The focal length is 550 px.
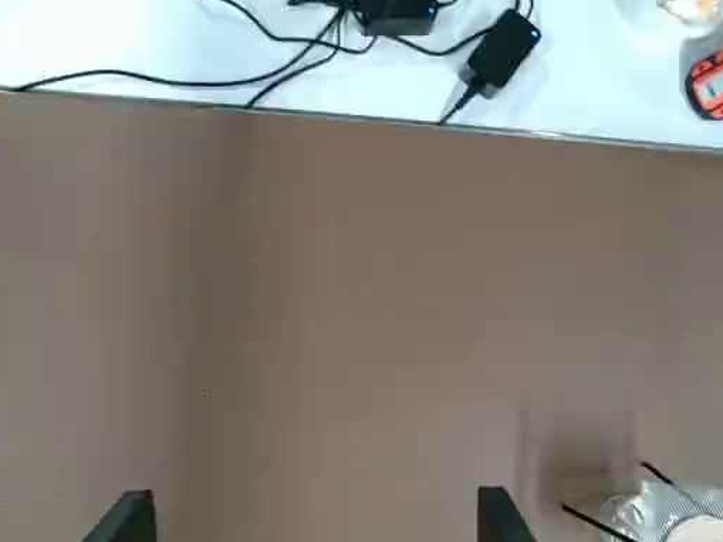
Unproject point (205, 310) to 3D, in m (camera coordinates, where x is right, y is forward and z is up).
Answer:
(-0.163, 0.569, -0.041)

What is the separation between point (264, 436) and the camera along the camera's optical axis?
21.98 inches

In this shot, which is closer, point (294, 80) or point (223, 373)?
point (223, 373)

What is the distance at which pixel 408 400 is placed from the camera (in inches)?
22.73

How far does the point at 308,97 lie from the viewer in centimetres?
61.5

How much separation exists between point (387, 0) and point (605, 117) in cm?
28.1

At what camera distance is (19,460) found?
531 millimetres

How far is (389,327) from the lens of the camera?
586mm

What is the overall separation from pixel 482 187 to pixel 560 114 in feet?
0.430

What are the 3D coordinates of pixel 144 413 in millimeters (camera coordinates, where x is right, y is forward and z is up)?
(-222, 549, -146)

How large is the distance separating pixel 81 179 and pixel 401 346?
380mm

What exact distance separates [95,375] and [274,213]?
24.8 cm

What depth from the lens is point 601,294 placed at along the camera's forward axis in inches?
24.09

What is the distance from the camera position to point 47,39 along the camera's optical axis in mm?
594

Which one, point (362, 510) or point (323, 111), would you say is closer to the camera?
point (362, 510)

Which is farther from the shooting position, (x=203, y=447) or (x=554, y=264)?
(x=554, y=264)

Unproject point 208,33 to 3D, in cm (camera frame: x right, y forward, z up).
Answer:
(-16.9, 61.3, 26.1)

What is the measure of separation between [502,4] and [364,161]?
9.85 inches

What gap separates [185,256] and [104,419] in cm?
18.5

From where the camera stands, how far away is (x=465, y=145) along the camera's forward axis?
62.0 centimetres

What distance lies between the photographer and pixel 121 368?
55.3cm
